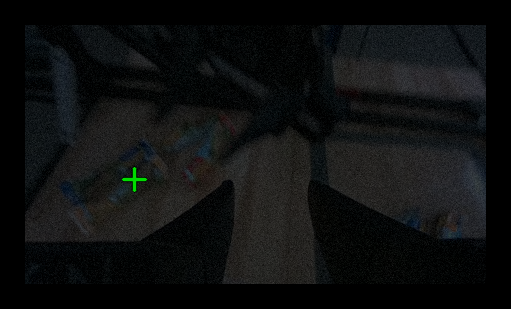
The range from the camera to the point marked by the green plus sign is 334 mm.
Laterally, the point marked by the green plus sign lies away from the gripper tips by 184 mm left.
